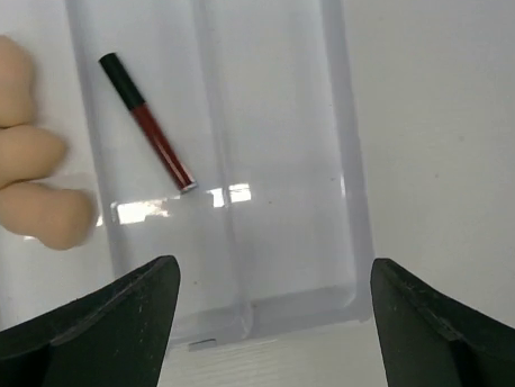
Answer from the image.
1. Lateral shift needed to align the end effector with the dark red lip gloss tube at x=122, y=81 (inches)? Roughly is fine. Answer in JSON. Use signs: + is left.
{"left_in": 4}
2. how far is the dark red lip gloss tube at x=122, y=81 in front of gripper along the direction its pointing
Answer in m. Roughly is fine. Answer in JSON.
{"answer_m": 0.17}
